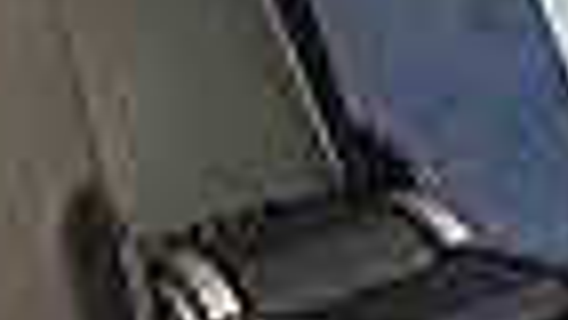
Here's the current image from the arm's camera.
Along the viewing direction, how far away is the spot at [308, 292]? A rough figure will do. 39 centimetres
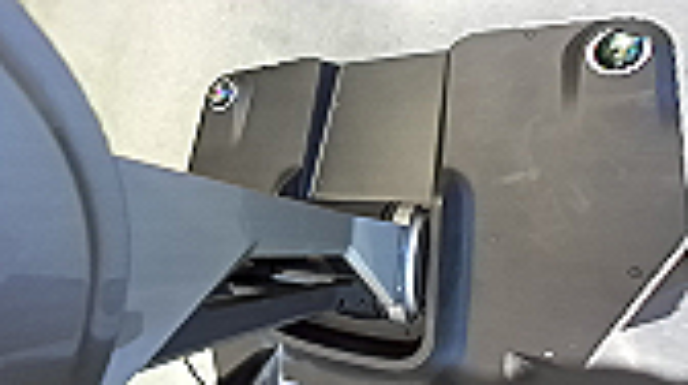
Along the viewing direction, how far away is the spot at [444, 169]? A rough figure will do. 43 centimetres
